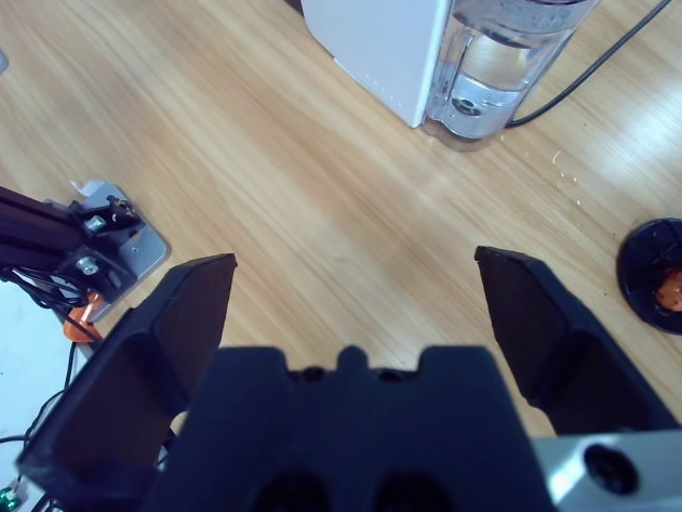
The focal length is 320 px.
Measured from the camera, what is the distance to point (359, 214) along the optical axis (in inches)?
13.02

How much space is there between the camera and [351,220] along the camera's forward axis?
330 millimetres

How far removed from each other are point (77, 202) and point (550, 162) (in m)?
0.49

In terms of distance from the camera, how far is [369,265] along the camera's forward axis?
31.8 cm

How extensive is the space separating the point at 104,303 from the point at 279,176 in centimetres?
21.6

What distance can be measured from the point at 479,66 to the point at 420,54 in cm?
4.6

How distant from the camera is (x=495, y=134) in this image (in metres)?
0.32

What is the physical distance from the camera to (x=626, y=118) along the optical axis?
1.072 ft

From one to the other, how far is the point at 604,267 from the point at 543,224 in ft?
0.23

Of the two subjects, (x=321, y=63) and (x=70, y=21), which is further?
(x=70, y=21)

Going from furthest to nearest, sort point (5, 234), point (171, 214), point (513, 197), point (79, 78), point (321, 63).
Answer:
point (79, 78) → point (321, 63) → point (171, 214) → point (513, 197) → point (5, 234)

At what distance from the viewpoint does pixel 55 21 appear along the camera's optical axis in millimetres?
425

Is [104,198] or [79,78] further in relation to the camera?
[79,78]

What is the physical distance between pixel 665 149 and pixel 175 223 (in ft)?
1.69

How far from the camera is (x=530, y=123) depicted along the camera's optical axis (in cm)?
33.5

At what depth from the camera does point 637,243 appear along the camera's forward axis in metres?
0.29

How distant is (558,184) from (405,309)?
0.653ft

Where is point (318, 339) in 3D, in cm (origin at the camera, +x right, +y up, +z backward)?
(-2.2, -8.0, -30.7)

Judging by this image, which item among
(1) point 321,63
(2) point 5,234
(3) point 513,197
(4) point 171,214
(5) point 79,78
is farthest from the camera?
(5) point 79,78

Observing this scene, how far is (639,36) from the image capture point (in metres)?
0.35

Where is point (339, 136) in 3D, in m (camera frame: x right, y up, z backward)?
(-0.001, 0.127, -0.351)

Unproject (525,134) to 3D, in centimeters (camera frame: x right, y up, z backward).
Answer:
(19.2, 12.6, -33.3)

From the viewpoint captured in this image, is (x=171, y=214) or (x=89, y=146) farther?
(x=89, y=146)
